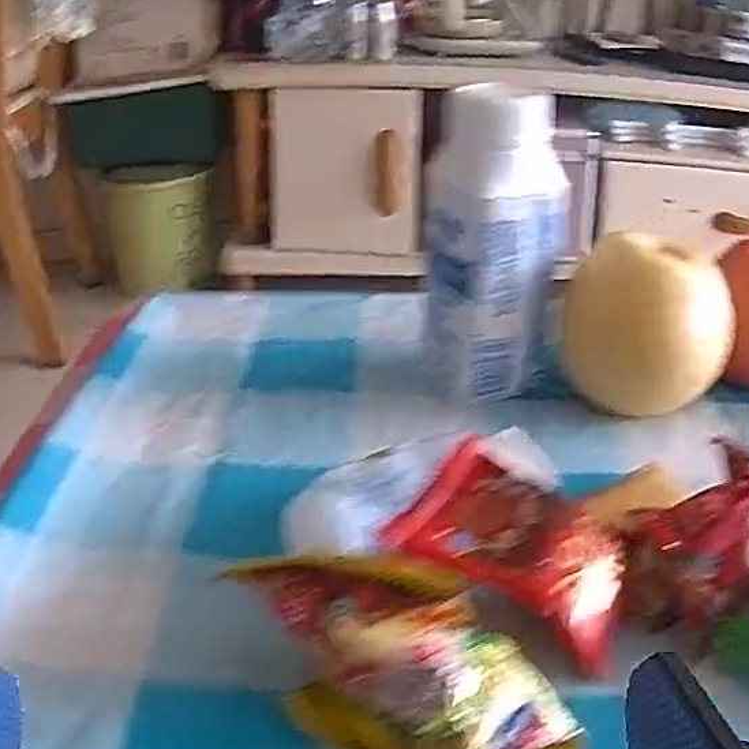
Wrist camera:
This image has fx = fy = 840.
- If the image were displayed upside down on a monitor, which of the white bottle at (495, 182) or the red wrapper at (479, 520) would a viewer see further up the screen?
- the red wrapper
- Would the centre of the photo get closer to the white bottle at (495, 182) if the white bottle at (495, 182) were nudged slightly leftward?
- yes
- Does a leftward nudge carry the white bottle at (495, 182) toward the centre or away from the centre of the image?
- toward the centre
